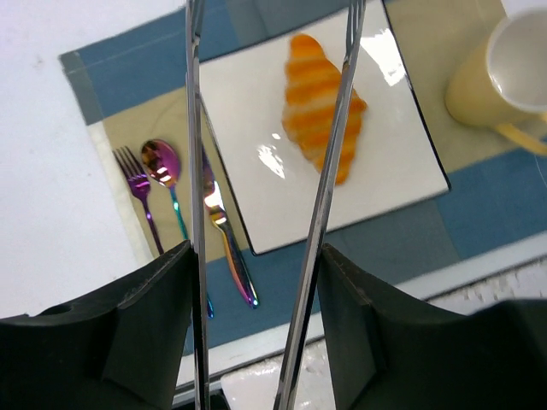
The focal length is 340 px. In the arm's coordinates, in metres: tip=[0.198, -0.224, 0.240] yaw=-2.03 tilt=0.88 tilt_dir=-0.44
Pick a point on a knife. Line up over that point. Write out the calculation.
Knife: pixel (211, 191)
Going straight down, the gripper lands at: (270, 226)
Offset right in the picture ≈ -0.065 m
Offset up in the picture ≈ 0.037 m
Picture right, in the arm's axes = (cos(yaw), sin(yaw)) = (cos(-2.03), sin(-2.03)) = (-0.443, -0.896)
Picture up, in the arm's axes = (-sin(yaw), cos(yaw)) = (0.896, -0.443)
Move = offset right × picture right + offset up × picture up = -0.065 × (-0.443, -0.896) + 0.037 × (0.896, -0.443) = (0.062, 0.042) m
New position = tip + move = (0.198, -0.224) + (0.062, 0.042) = (0.260, -0.182) m
Distance to move = √(0.062² + 0.042²) = 0.075 m
Already lined up (within 0.02 m)? 0.075 ≥ 0.02, so no
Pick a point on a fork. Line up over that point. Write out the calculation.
Fork: pixel (132, 168)
Going straight down, the gripper lands at: (270, 226)
Offset right in the picture ≈ -0.156 m
Offset up in the picture ≈ 0.062 m
Picture right, in the arm's axes = (cos(yaw), sin(yaw)) = (cos(-2.03), sin(-2.03)) = (-0.443, -0.896)
Picture up, in the arm's axes = (-sin(yaw), cos(yaw)) = (0.896, -0.443)
Move = offset right × picture right + offset up × picture up = -0.156 × (-0.443, -0.896) + 0.062 × (0.896, -0.443) = (0.125, 0.112) m
New position = tip + move = (0.198, -0.224) + (0.125, 0.112) = (0.323, -0.112) m
Distance to move = √(0.125² + 0.112²) = 0.168 m
Already lined up (within 0.02 m)? 0.168 ≥ 0.02, so no
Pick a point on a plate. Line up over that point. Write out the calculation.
Plate: pixel (396, 172)
Going straight down, the gripper lands at: (270, 226)
Offset right in the picture ≈ 0.132 m
Offset up in the picture ≈ 0.056 m
Picture right, in the arm's axes = (cos(yaw), sin(yaw)) = (cos(-2.03), sin(-2.03)) = (-0.443, -0.896)
Picture up, in the arm's axes = (-sin(yaw), cos(yaw)) = (0.896, -0.443)
Move = offset right × picture right + offset up × picture up = 0.132 × (-0.443, -0.896) + 0.056 × (0.896, -0.443) = (-0.008, -0.143) m
New position = tip + move = (0.198, -0.224) + (-0.008, -0.143) = (0.190, -0.367) m
Distance to move = √((-0.008)² + (-0.143)²) = 0.143 m
Already lined up (within 0.02 m)? 0.143 ≥ 0.02, so no
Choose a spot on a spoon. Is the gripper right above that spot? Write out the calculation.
Spoon: pixel (160, 158)
Going straight down, the gripper lands at: (270, 226)
Offset right in the picture ≈ -0.118 m
Offset up in the picture ≈ 0.071 m
Picture right, in the arm's axes = (cos(yaw), sin(yaw)) = (cos(-2.03), sin(-2.03)) = (-0.443, -0.896)
Picture up, in the arm's axes = (-sin(yaw), cos(yaw)) = (0.896, -0.443)
Move = offset right × picture right + offset up × picture up = -0.118 × (-0.443, -0.896) + 0.071 × (0.896, -0.443) = (0.116, 0.074) m
New position = tip + move = (0.198, -0.224) + (0.116, 0.074) = (0.314, -0.150) m
Distance to move = √(0.116² + 0.074²) = 0.138 m
Lined up (within 0.02 m)? 0.138 ≥ 0.02, so no
